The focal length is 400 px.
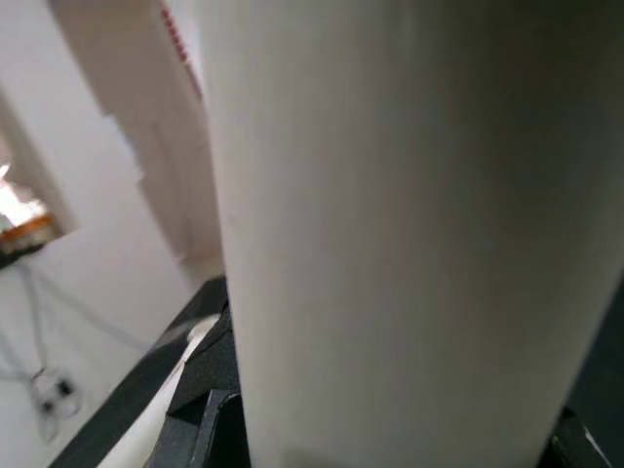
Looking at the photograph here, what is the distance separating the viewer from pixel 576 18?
41 millimetres

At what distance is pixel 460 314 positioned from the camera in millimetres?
51

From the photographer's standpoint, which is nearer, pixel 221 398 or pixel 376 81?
pixel 376 81

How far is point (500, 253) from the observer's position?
47 millimetres

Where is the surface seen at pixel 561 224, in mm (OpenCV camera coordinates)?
(30, -1, 47)

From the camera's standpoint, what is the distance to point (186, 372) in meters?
0.072

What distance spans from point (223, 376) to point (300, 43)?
0.054 metres

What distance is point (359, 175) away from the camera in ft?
0.151

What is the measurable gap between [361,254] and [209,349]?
0.042 metres

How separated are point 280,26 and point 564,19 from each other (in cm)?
3.0

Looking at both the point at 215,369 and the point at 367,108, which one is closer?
the point at 367,108

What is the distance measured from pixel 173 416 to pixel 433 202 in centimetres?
5.2

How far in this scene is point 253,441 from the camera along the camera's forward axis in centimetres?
6.4

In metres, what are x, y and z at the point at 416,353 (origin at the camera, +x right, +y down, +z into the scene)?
(0.014, 0.017, 0.053)

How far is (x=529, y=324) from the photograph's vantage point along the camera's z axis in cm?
5.2

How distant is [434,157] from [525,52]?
0.046 feet

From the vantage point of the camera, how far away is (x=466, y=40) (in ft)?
0.134

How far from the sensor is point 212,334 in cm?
8.2

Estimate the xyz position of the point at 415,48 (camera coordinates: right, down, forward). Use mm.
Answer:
(11, -19, 41)
